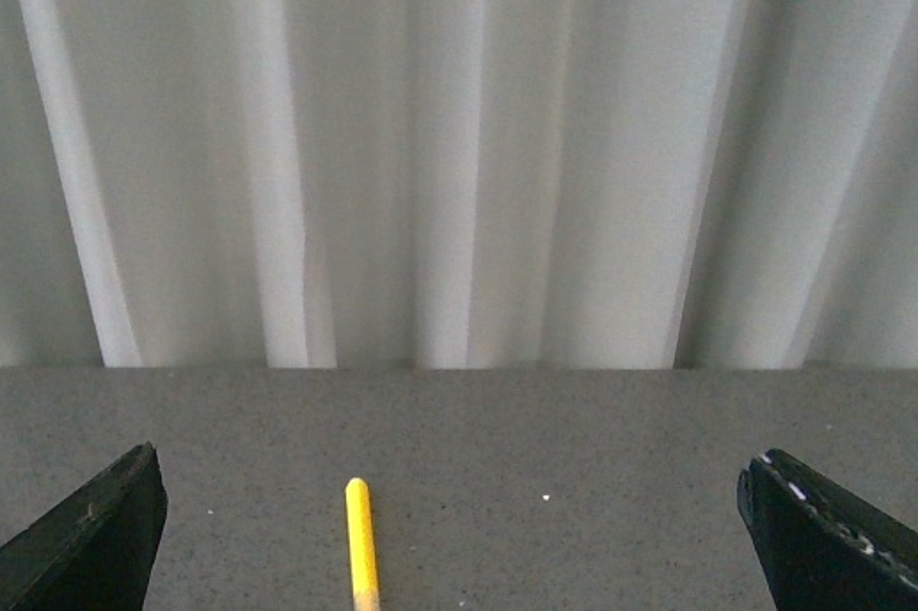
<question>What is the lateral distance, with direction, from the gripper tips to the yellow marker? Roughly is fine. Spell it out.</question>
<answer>one inch left</answer>
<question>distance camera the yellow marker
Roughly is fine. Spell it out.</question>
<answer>seventeen inches</answer>
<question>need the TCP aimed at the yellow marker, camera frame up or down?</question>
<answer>down</answer>
